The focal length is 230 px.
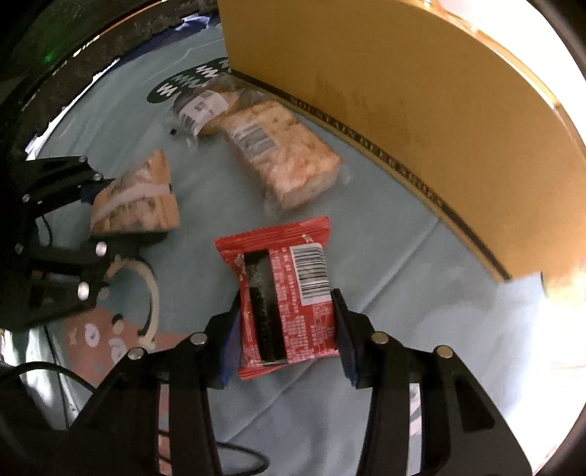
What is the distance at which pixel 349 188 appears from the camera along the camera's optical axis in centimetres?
12.7

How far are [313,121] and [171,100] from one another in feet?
0.460

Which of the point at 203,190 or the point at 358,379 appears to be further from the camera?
the point at 203,190

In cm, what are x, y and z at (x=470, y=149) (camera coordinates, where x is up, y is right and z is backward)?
(4.3, 8.7, -7.6)

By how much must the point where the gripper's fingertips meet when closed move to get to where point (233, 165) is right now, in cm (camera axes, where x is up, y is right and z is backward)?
(8.3, -3.7, -0.3)

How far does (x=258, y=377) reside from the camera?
0.096 metres

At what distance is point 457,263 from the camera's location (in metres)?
0.110

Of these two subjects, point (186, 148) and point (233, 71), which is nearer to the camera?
point (186, 148)

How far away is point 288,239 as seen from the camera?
0.108m

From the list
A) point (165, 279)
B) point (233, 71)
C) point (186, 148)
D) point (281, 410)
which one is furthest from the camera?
point (233, 71)

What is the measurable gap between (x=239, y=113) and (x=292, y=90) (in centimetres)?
5.5

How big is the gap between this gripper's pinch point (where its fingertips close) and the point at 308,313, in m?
0.033

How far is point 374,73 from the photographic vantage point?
85 millimetres

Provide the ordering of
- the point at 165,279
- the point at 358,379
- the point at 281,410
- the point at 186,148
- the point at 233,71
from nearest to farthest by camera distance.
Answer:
1. the point at 358,379
2. the point at 281,410
3. the point at 165,279
4. the point at 186,148
5. the point at 233,71

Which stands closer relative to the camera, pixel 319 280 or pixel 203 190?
pixel 319 280

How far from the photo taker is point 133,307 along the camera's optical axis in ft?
0.348

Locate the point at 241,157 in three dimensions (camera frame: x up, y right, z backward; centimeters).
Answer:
(4.2, -2.5, -10.9)

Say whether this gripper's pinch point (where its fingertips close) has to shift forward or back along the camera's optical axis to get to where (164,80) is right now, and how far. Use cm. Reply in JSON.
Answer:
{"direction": "forward", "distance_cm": 5.3}

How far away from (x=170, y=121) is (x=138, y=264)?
122 mm

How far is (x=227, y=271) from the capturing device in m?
0.113

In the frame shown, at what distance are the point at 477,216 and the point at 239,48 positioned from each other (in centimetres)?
21.2

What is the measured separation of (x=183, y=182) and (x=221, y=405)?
13.3 cm

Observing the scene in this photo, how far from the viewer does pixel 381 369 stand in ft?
0.197

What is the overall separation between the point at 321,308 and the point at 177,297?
0.248 ft

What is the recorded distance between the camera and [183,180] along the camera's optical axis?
13.1cm

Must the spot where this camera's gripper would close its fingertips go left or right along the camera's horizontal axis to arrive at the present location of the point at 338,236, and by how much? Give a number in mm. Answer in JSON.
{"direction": "right", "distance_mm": 24}

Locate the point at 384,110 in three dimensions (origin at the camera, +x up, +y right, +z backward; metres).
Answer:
(0.071, 0.052, -0.102)
